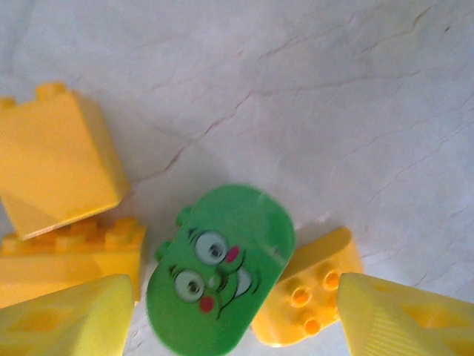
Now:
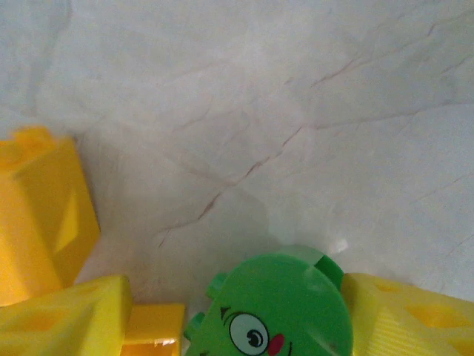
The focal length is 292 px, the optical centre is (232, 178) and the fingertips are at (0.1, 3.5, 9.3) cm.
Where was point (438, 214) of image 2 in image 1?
[362, 167]
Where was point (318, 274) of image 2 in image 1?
[268, 198]
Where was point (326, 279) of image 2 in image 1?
[274, 201]
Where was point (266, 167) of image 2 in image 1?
[222, 126]
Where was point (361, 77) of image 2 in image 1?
[298, 53]
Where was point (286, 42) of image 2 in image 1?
[238, 21]
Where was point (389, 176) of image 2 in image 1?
[322, 135]
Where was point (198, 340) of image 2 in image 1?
[167, 257]
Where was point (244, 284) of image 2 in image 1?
[208, 209]
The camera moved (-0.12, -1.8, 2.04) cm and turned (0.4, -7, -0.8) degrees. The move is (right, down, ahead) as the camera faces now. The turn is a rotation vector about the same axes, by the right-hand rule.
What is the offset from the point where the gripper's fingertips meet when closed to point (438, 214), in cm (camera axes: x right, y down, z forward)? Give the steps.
Match in image 1: (362, 167)
Lens distortion: small
With the camera's turn undone = (362, 167) rotated by (-0.4, 7, 0.8) degrees = (408, 171)
Shift in y = 171 − 214 = -43 px
Pixels from centre = 171 − 178 = -7 px
Depth = (focal length × move down − pixels from centre × move ahead) ÷ shift = (292 × (-1.8) − (-7) × 2.04) ÷ (-43) = (-525.6 − (-14.28)) ÷ (-43) = -511.32 ÷ (-43) = 11.9 cm
Right of the camera = (x − centre x) × depth ÷ focal length = (438 − 232) × 11.9 ÷ 292 = 8.4 cm
Down from the camera = (y − centre y) × depth ÷ focal length = (214 − 178) × 11.9 ÷ 292 = 1.5 cm
From the fingertips = (right, down, depth) − fingertips = (8.4, 1.5, 11.9) − (0.1, 3.5, 9.3) = (8.3, -2.0, 2.6) cm
Between the fingers? no
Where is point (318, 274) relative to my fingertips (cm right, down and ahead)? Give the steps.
Match in image 1: (268, 198)
Lens distortion: small
With the camera's turn undone = (268, 198) rotated by (-0.4, 7, 0.8) degrees = (305, 201)
Shift in y = 201 − 274 = -73 px
Pixels from centre = 201 − 178 = 23 px
Depth = (focal length × move down − pixels from centre × move ahead) ÷ shift = (292 × (-1.8) − 23 × 2.04) ÷ (-73) = (-525.6 − 46.92) ÷ (-73) = -572.52 ÷ (-73) = 7.8 cm
Right of the camera = (x − centre x) × depth ÷ focal length = (318 − 232) × 7.8 ÷ 292 = 2.3 cm
Down from the camera = (y − centre y) × depth ÷ focal length = (274 − 178) × 7.8 ÷ 292 = 2.6 cm
From the fingertips = (right, down, depth) − fingertips = (2.3, 2.6, 7.8) − (0.1, 3.5, 9.3) = (2.2, -0.9, -1.5) cm
Between the fingers? maybe
